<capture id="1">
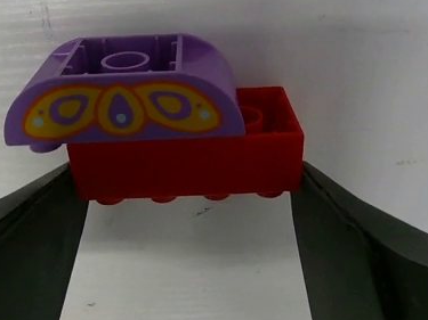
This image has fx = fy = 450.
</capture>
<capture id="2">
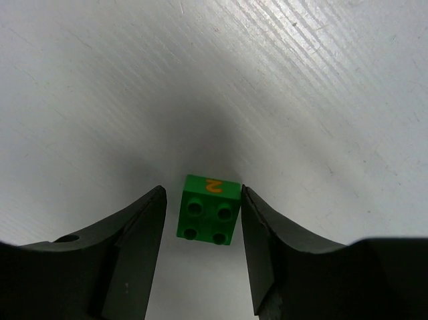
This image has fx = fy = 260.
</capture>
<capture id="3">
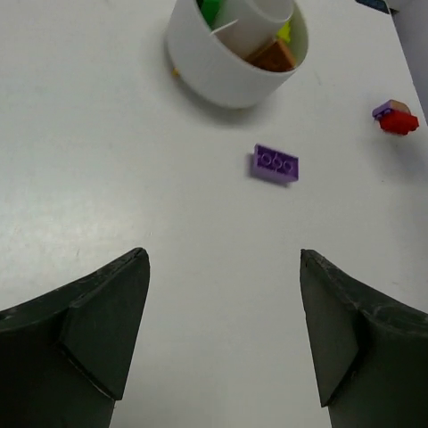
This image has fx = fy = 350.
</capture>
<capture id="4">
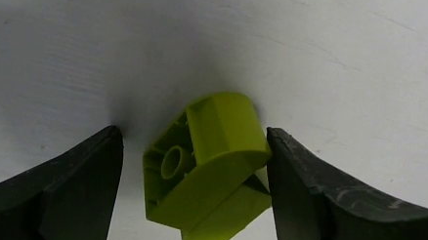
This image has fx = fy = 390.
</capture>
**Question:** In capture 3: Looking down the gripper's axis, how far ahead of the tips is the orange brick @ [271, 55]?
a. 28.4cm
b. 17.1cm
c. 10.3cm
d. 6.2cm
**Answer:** a. 28.4cm

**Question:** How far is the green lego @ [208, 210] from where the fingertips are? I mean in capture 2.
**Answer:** 1.5cm

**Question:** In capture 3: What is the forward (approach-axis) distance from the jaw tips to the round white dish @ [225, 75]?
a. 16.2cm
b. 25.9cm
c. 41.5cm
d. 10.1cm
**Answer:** b. 25.9cm

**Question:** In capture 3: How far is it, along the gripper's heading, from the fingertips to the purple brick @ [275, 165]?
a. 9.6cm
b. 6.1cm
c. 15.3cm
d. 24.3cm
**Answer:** d. 24.3cm

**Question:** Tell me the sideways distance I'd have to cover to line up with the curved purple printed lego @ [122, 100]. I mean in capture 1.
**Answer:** 1.4cm to the left

